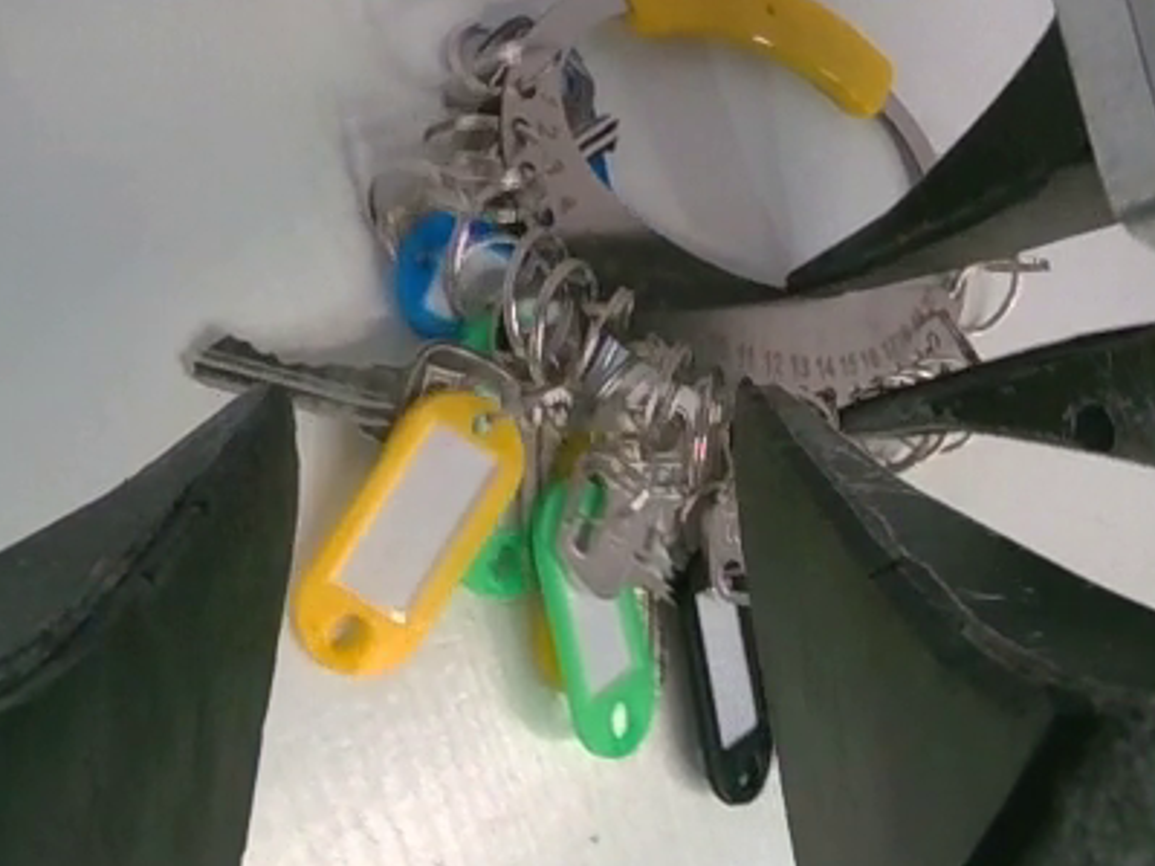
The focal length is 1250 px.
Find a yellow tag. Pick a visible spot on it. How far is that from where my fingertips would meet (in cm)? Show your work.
Where the fingertips would meet: pixel (513, 413), depth ≈ 14.9 cm
Yellow tag: pixel (406, 540), depth ≈ 20.2 cm
Forward = object depth − fingertip depth = 20.2 − 14.9 = 5.3 cm
Right of the fingertips ≈ -1.8 cm
Down from the fingertips ≈ 2.7 cm
Distance = √(forward² + right² + down²) = √(5.3² + (-1.8)² + 2.7²) = 6.2 cm
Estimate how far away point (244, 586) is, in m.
0.119
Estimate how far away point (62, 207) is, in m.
0.183
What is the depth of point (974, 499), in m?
0.291
